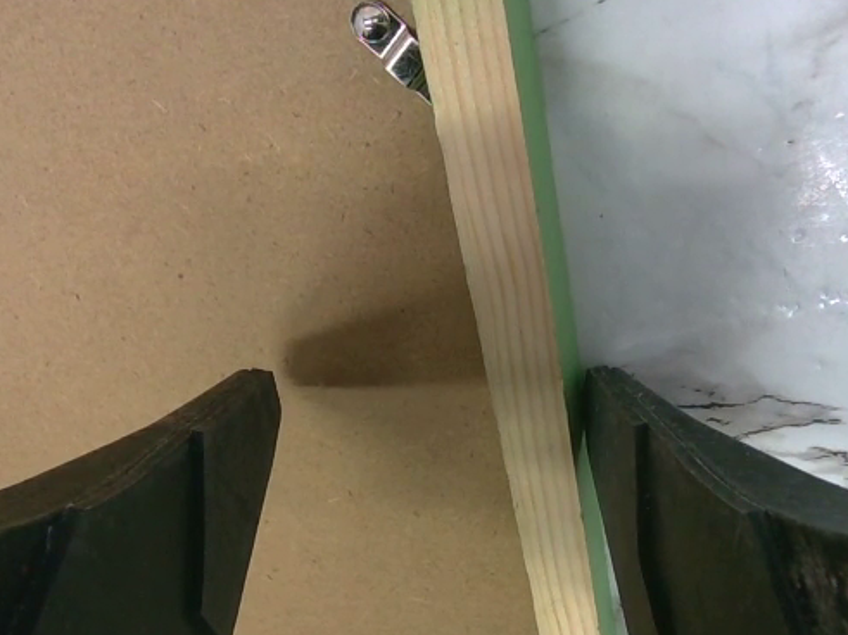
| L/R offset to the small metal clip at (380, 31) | left: 8 mm |
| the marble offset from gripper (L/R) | right: 60 mm |
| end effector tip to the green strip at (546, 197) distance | 49 mm |
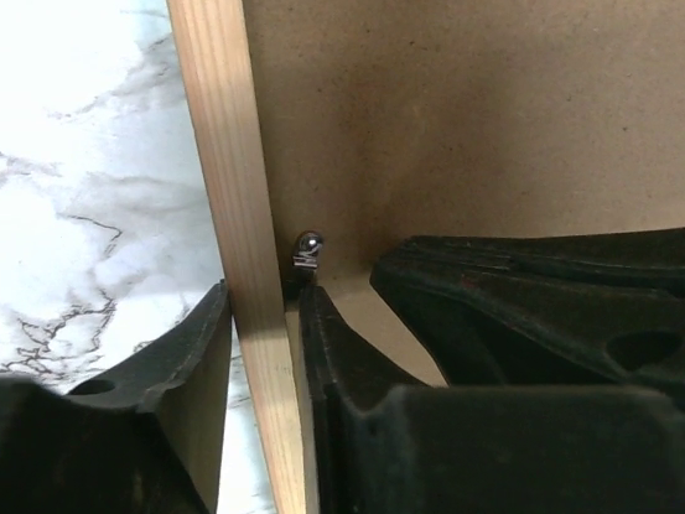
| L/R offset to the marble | left: 62 mm |
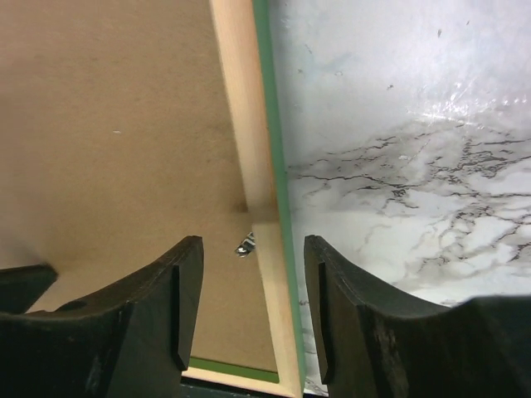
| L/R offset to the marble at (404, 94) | right: 61 mm |
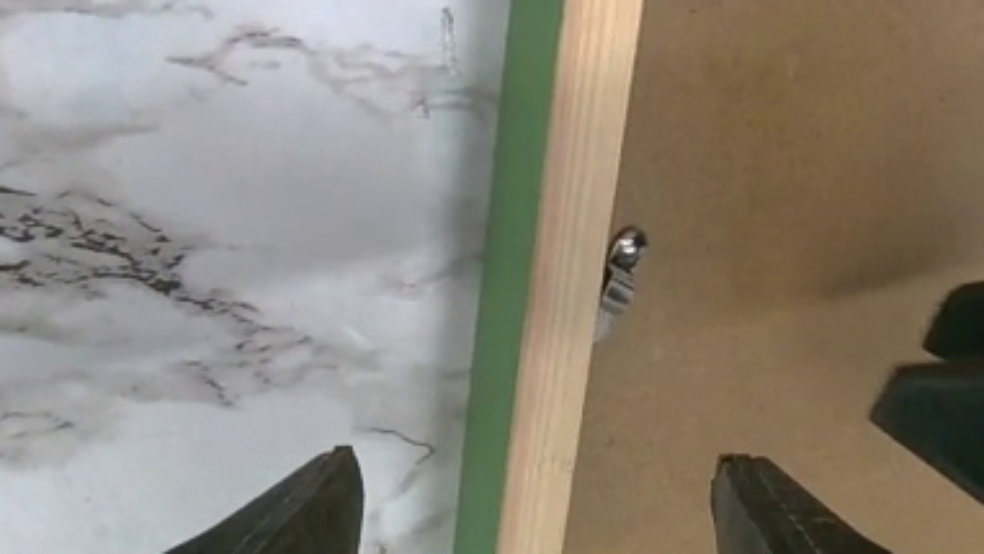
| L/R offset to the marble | left: 60 mm |
